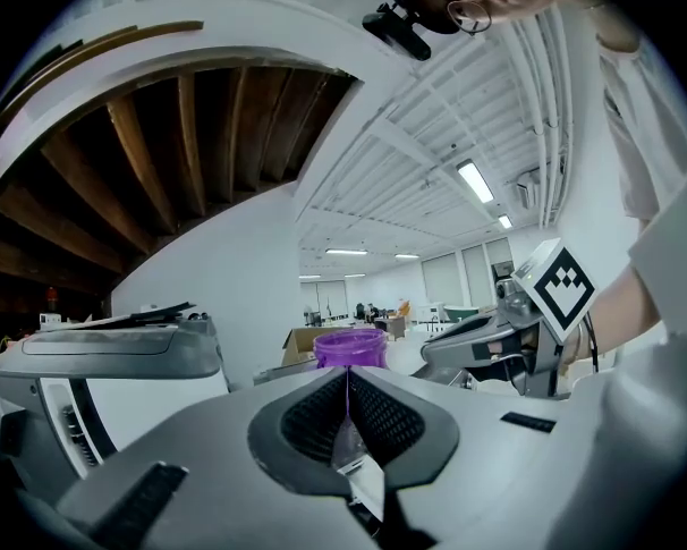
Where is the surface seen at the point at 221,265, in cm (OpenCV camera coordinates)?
(-107.5, -8.6, 131.8)

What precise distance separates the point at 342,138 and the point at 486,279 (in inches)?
223.34

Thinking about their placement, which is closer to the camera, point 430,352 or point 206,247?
point 430,352

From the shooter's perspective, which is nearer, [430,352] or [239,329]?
[430,352]

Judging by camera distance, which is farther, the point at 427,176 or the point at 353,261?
the point at 353,261

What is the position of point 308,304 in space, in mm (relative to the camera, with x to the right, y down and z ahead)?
(-1071, 912, 5155)

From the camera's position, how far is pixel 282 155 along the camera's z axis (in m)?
1.317

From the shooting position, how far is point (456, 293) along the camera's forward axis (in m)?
4.851

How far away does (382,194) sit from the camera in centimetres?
250.4

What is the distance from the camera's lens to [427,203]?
109.34 inches

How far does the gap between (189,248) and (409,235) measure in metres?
4.302

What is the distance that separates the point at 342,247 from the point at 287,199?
2716 millimetres

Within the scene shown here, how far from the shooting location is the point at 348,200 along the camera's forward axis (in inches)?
101.86

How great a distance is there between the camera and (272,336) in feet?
4.989

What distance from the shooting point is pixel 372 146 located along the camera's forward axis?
1.586 m

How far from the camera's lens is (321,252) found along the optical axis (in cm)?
431.0

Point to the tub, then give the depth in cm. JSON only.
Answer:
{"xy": [350, 347], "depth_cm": 30.4}

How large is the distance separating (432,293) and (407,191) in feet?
13.127
